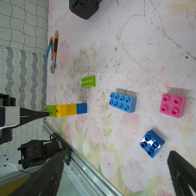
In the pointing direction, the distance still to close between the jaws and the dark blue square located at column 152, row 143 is 8.0 cm.
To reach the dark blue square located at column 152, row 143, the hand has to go right.
